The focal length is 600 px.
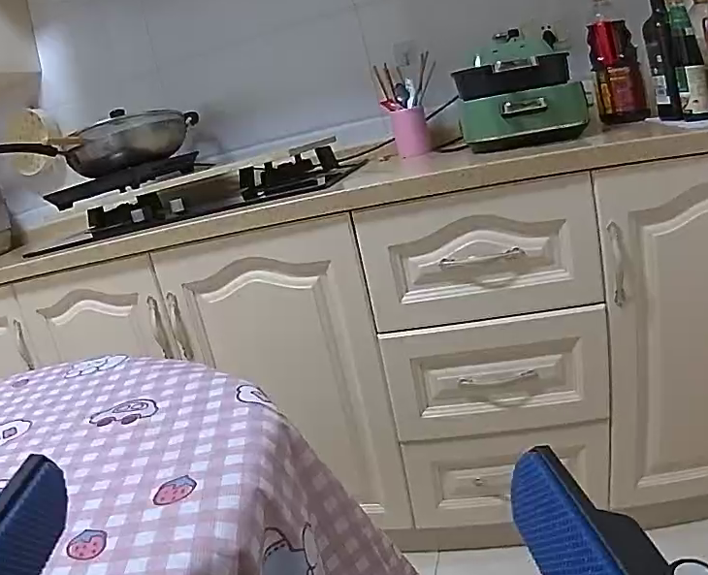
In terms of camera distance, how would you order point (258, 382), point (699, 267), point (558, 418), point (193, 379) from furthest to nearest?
point (258, 382) > point (558, 418) > point (699, 267) > point (193, 379)

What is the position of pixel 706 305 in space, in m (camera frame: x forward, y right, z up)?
(0.912, 0.615, -0.030)

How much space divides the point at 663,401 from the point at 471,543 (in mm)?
492

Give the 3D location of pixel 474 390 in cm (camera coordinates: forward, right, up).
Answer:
(105.1, 21.8, -18.2)

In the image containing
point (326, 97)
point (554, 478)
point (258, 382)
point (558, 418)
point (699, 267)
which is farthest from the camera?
point (326, 97)

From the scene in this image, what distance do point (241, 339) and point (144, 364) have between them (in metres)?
0.531

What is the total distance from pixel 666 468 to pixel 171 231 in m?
1.060

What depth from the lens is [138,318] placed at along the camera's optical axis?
1.157 metres

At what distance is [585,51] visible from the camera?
1.319m

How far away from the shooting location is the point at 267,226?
40.81 inches

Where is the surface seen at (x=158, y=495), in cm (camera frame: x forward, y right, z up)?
(34.4, -12.0, -13.0)

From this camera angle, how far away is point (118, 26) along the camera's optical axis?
1.559 m

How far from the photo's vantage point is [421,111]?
134.2cm

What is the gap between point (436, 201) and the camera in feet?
3.154

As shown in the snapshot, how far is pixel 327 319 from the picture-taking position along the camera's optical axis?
3.506ft

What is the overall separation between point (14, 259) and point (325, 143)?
2.687 ft

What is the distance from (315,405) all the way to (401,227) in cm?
38.6

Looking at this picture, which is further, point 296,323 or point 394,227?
point 296,323

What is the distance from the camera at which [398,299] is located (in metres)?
1.029

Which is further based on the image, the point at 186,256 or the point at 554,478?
the point at 186,256

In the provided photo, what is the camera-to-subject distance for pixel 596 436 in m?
1.030

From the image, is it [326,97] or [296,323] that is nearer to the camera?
[296,323]

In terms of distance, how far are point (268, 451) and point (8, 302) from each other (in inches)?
44.27
